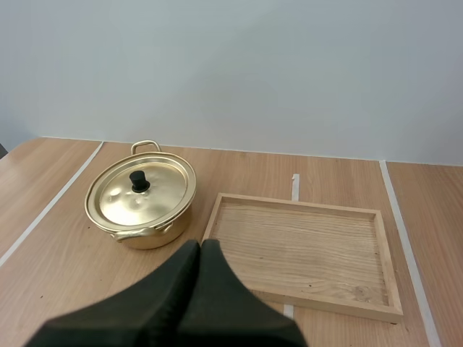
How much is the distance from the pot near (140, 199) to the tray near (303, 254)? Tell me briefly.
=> roughly 25.1 cm
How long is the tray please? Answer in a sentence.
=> I'd put the tray at 26.1 cm.
